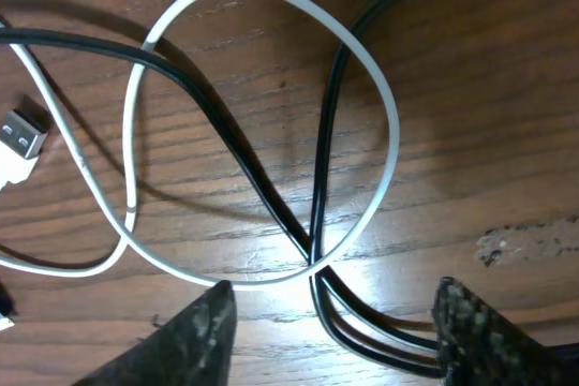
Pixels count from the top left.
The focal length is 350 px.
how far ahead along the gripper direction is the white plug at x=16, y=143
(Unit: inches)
about 1.8 inches
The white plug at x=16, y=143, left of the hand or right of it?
left
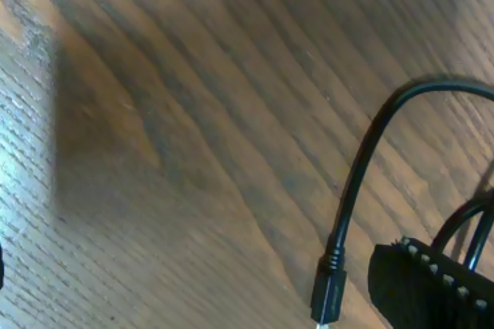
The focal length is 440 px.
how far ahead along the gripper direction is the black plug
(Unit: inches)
about 2.2 inches
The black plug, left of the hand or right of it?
right
